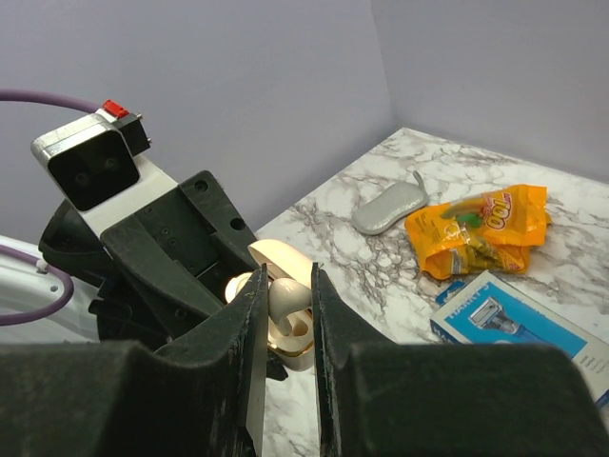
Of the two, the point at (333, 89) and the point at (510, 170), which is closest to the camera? The point at (510, 170)
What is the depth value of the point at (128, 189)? 8.7 in
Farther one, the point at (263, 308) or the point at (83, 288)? The point at (83, 288)
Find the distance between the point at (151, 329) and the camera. 12.3 in
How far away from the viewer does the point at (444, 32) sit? 27.9 in
